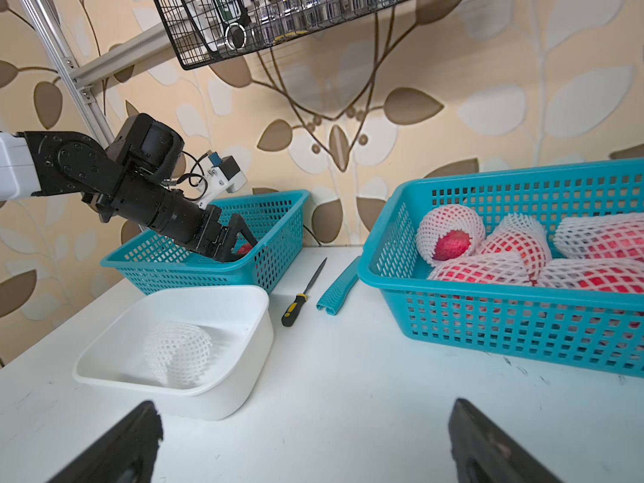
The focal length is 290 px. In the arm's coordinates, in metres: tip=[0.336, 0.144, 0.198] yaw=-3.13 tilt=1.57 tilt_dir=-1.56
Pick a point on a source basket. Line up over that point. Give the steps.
Source basket: pixel (506, 331)
Where the gripper would land: below the image
Offset right in the image ≈ 0.161 m
Offset up in the image ≈ 0.153 m
Image right, in the arm's axes = (cos(yaw), sin(yaw)) = (cos(-3.13), sin(-3.13)) = (-1.000, -0.012)
Image up, in the arm's axes = (-sin(yaw), cos(yaw)) = (0.012, -1.000)
Move = offset right * image right + offset up * image up = 0.161 * (-1.000, -0.012) + 0.153 * (0.012, -1.000) = (-0.159, -0.155) m
New position = tip + move = (0.336, 0.144) + (-0.159, -0.155) = (0.177, -0.011) m
Distance to move = sqrt((-0.159)^2 + (-0.155)^2) = 0.222 m
Lined up already (within 0.02 m)? 0.222 >= 0.02, so no
